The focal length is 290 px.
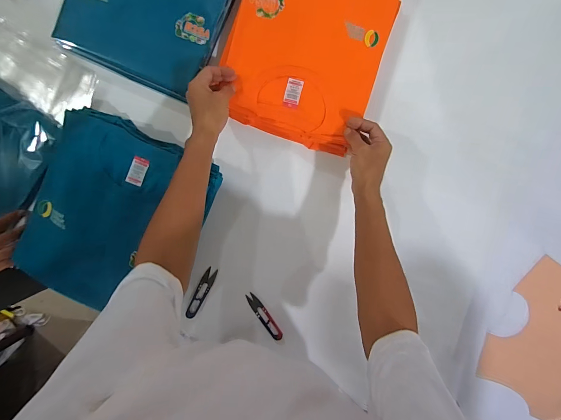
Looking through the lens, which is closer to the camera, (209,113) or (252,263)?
(209,113)

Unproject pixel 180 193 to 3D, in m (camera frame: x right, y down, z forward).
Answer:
(-0.150, -0.024, 0.436)

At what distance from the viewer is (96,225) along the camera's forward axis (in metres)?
0.523

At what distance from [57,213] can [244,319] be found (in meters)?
0.414

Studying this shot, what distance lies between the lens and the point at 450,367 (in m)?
0.648

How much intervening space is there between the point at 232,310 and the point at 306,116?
435mm

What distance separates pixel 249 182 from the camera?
0.605 meters

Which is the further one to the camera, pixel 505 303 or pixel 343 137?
pixel 505 303

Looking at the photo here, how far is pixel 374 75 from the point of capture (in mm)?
551

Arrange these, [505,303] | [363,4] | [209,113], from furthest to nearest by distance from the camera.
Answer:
[505,303] → [363,4] → [209,113]

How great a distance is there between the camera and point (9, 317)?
144.7 cm

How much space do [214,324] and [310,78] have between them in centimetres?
54.7

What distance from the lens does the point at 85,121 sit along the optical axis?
50.0 cm

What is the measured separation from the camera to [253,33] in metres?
0.539

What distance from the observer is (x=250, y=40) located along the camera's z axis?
21.31 inches

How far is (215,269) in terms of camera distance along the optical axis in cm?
61.7

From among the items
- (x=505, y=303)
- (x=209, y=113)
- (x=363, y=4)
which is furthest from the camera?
(x=505, y=303)

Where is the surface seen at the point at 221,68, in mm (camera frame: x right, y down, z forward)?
(-104, -250, 511)

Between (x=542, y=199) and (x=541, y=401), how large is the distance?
460 millimetres

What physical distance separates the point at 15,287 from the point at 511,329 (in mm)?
1350

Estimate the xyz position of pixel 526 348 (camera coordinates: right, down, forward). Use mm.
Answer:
(564, 319, 662)

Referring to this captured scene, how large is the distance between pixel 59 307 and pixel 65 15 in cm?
162.5

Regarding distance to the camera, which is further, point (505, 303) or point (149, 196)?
point (505, 303)
